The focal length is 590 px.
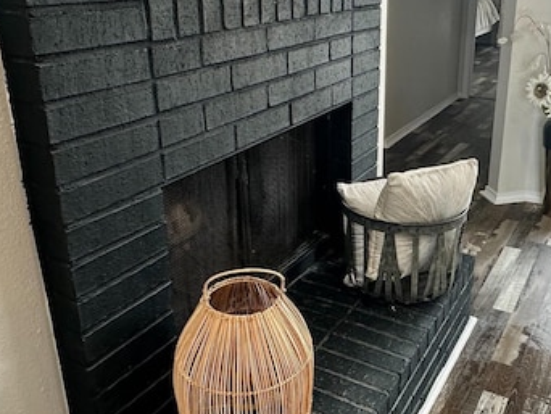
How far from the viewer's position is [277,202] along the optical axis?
1.88 m

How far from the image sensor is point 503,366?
202cm

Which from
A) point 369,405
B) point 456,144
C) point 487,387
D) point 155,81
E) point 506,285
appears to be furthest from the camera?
point 456,144

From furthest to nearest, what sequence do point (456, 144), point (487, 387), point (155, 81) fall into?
point (456, 144), point (487, 387), point (155, 81)

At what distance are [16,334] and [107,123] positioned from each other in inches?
16.3

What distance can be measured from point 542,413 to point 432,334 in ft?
1.40

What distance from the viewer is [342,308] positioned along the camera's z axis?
1859 millimetres

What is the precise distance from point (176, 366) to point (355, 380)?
56 centimetres

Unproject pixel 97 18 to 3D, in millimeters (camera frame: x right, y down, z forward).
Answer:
(-308, -331, 1045)

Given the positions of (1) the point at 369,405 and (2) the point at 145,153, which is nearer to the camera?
(2) the point at 145,153

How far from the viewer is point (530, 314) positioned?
227cm

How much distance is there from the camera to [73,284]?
1135 millimetres

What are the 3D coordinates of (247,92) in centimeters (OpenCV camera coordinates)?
(-7, -28, 145)

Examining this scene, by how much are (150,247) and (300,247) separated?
2.76 ft

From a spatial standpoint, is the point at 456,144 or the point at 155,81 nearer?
the point at 155,81

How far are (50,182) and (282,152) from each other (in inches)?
35.3

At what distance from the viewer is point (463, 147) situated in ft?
13.8

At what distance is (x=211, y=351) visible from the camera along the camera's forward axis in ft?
3.79

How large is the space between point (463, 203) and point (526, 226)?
1.41 m

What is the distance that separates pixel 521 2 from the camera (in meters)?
2.84

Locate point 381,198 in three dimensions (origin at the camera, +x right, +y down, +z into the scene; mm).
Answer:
(313, -25, 1720)

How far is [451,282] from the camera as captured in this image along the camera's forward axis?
189 cm

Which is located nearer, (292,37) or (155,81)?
(155,81)
